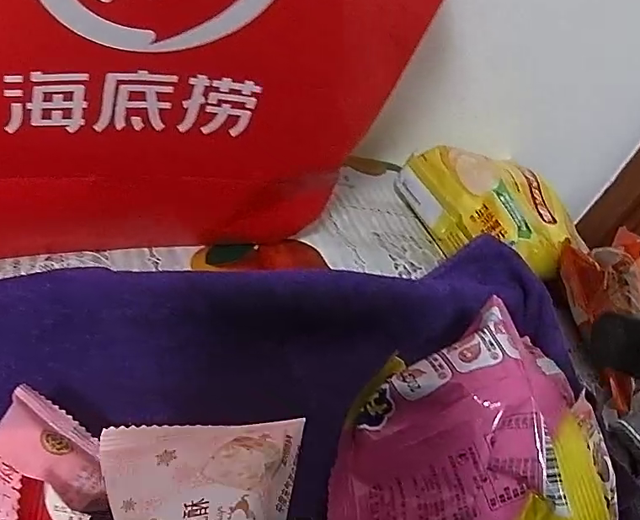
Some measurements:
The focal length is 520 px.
**Question:** distance camera the red paper bag near (125, 26)
In mm, please. A rough figure will do.
**Answer:** 153 mm

**Question:** Ranking point (81, 416) and point (283, 347) by distance from the camera, which comes out farther?
**Answer:** Point (283, 347)

**Question:** Next, the distance between point (379, 426) and the red paper bag near (125, 26). In mm, please. A rough figure will do.
**Answer:** 168 mm

**Question:** Checking: how far is point (432, 117) from my camera right now? In mm, please. A rough figure will do.
**Answer:** 408 mm

**Question:** Check whether the distance from the camera to the purple cloth near (74, 355) is below 300 mm.
**Answer:** Yes

**Question:** What's the range from the camera to point (465, 461)? In mm, please. A rough figure will do.
**Answer:** 170 mm

